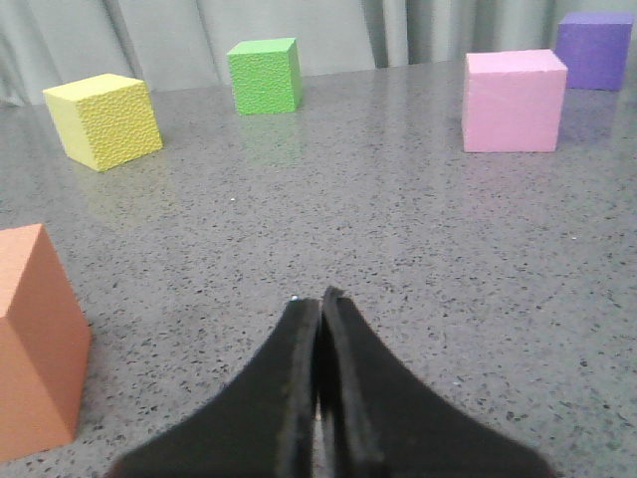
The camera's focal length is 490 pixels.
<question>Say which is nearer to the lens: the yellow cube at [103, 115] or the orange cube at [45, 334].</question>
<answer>orange cube</answer>
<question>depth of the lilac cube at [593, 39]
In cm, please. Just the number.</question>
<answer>44.5</answer>
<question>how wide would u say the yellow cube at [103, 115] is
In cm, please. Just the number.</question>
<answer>8.3</answer>
